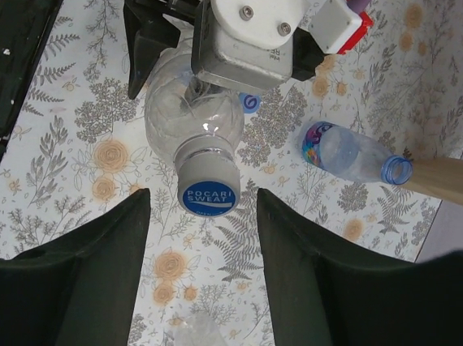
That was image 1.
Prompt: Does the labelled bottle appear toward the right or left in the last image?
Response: right

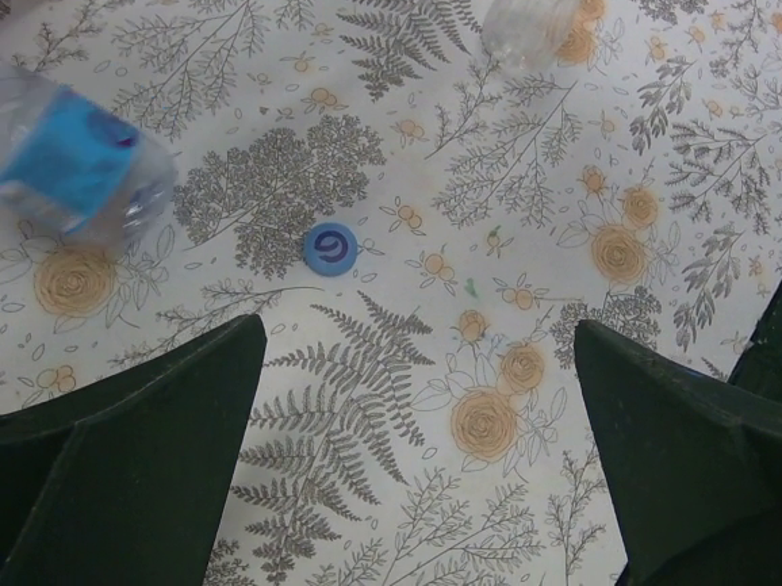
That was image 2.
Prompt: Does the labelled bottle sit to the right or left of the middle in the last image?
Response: left

